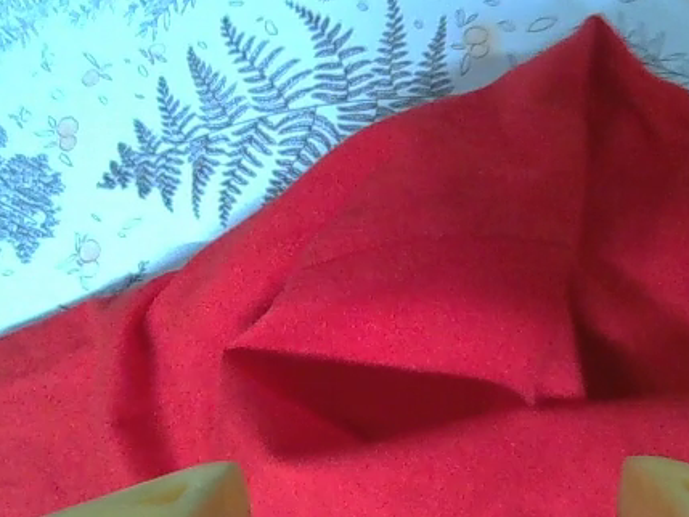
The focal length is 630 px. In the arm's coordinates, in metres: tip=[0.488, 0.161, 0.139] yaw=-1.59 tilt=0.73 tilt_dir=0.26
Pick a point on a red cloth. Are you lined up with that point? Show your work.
Red cloth: at (534, 283)
Spot straight below the gripper: (498, 456)
Offset right in the image ≈ 0.012 m
Offset up in the image ≈ 0.043 m
Image right, in the arm's axes = (cos(yaw), sin(yaw)) = (cos(-1.59), sin(-1.59)) = (-0.019, -1.000)
Image up, in the arm's axes = (-sin(yaw), cos(yaw)) = (1.000, -0.019)
Move = offset right × image right + offset up × image up = 0.012 × (-0.019, -1.000) + 0.043 × (1.000, -0.019) = (0.043, -0.013) m
New position = tip + move = (0.488, 0.161) + (0.043, -0.013) = (0.531, 0.148) m
Distance to move = √(0.043² + (-0.013)²) = 0.045 m
Lined up (within 0.02 m)? 0.045 ≥ 0.02, so no
